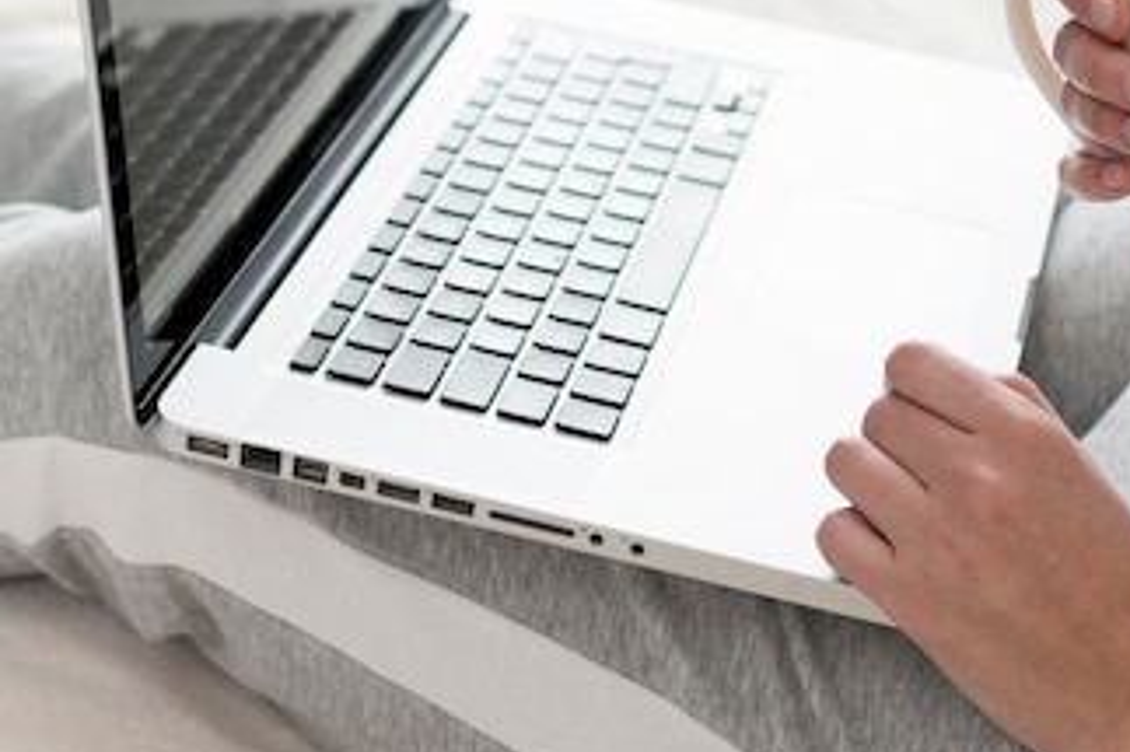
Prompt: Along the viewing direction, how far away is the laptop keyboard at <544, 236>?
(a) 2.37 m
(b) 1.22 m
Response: (b) 1.22 m

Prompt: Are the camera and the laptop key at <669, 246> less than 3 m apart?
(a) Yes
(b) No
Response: (a) Yes

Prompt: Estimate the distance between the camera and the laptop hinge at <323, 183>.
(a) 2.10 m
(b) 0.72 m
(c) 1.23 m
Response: (c) 1.23 m

